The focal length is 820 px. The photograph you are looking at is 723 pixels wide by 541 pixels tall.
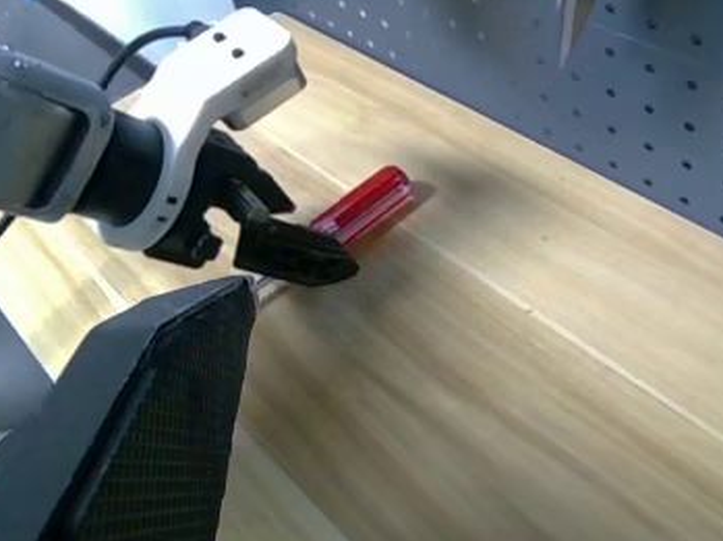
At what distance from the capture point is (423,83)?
60.3 centimetres

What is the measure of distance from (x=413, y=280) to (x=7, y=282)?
0.26 m

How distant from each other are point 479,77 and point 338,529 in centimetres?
31.1

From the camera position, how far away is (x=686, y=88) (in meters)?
0.40

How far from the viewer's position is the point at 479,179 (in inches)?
19.61

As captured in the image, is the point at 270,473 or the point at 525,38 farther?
the point at 525,38

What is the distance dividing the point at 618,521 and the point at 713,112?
0.21 m

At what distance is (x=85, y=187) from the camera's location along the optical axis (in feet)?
1.20

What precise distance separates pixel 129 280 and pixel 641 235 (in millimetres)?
300

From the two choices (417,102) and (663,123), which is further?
(417,102)

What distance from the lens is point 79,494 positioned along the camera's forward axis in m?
0.07

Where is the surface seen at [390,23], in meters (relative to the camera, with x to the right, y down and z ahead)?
(0.021, -0.180, 0.595)

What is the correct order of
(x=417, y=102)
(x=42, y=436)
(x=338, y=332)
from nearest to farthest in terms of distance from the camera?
(x=42, y=436) < (x=338, y=332) < (x=417, y=102)

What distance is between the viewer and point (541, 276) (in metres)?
0.44

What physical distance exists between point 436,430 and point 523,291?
93 mm

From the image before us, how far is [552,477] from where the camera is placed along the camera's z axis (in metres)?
0.36

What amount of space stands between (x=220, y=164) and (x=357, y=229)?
0.10 m

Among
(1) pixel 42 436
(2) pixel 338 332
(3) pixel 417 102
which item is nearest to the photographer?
(1) pixel 42 436

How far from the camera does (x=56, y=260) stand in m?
0.54

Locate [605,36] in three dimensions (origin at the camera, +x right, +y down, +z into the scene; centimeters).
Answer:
(13.0, -12.6, 42.4)

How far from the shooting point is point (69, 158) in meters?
0.35

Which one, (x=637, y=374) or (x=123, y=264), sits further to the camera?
(x=123, y=264)

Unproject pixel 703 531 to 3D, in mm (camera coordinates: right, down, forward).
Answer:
(139, 107, 323)
